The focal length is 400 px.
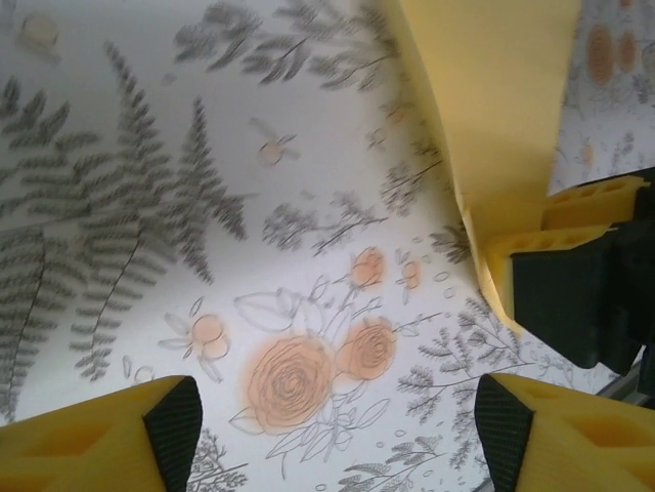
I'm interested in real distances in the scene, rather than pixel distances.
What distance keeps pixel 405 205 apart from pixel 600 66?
20.2 cm

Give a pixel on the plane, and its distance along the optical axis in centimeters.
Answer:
(491, 123), 18.6 centimeters

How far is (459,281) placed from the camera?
0.696ft

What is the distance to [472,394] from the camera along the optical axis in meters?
0.23

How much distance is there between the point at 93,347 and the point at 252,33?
11.6cm

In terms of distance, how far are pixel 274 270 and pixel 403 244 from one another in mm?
66

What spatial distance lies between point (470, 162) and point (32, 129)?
0.557 ft

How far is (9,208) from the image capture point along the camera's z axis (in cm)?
10.7

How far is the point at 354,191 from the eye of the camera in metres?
0.17

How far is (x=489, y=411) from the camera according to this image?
9.0 cm

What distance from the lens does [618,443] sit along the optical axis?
7.0cm

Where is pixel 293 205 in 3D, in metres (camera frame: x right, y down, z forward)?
(-0.015, -0.016, 0.154)

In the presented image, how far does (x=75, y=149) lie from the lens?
0.374 feet

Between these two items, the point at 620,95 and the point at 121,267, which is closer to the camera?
the point at 121,267

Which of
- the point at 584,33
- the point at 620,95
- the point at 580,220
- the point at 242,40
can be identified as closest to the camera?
the point at 242,40

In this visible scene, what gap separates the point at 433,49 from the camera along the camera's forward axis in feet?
0.57

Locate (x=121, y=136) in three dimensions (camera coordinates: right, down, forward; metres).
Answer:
(-0.064, -0.033, 0.120)

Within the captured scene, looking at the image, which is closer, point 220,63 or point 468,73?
point 220,63
